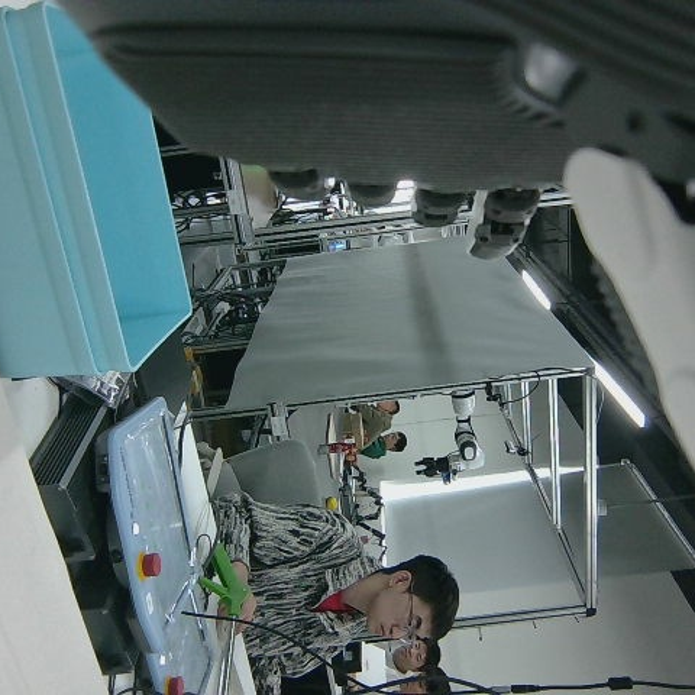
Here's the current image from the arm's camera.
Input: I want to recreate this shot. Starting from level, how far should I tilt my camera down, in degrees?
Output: 1 degree
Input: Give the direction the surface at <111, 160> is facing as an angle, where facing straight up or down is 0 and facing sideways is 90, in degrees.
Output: 89 degrees
